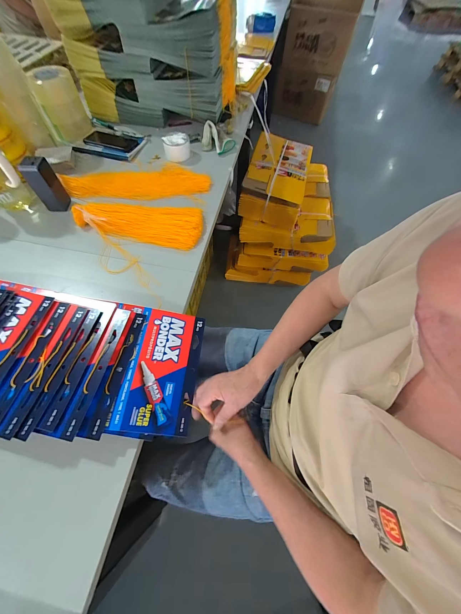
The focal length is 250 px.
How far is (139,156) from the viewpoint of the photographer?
2.612 ft

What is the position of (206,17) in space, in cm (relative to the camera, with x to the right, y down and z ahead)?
(-6.3, -75.3, 64.1)

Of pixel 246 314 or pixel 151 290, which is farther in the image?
pixel 246 314

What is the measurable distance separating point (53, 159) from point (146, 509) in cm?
101.5

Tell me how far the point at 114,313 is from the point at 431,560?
49.7cm

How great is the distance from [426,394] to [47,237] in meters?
0.803

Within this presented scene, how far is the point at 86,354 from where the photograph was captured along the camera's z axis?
43.2 centimetres

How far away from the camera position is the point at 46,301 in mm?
464

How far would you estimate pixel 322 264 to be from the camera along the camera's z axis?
1.282 m

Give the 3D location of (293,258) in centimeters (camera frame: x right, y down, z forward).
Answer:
(32.1, -25.0, 126.8)

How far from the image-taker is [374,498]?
0.741 ft

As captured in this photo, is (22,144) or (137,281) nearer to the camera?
(137,281)

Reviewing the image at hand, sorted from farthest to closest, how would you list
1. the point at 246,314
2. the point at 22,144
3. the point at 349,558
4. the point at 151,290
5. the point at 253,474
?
1. the point at 246,314
2. the point at 22,144
3. the point at 151,290
4. the point at 253,474
5. the point at 349,558

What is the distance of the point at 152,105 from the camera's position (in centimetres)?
83.6

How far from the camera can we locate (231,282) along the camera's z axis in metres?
1.462

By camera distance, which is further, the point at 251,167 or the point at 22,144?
the point at 251,167

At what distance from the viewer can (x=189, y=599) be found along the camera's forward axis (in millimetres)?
860

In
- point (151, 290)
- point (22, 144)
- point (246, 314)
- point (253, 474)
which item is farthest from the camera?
point (246, 314)

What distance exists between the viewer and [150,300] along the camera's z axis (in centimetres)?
56.7

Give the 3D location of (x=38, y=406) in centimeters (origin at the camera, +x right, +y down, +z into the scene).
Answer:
(-30.1, 15.5, 38.7)

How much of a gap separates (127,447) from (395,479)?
1.286 feet

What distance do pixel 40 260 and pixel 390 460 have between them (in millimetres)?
754

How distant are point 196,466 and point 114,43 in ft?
3.966
